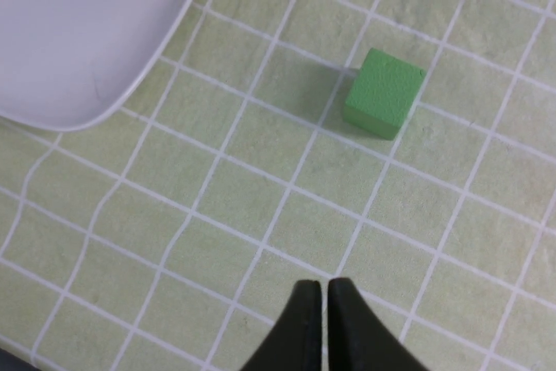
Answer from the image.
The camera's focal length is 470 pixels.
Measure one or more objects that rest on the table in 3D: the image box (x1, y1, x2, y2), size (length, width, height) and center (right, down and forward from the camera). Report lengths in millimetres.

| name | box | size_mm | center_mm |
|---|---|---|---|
| green cube | [343, 49, 426, 140] | [39, 34, 36] | [61, -51, 277] |

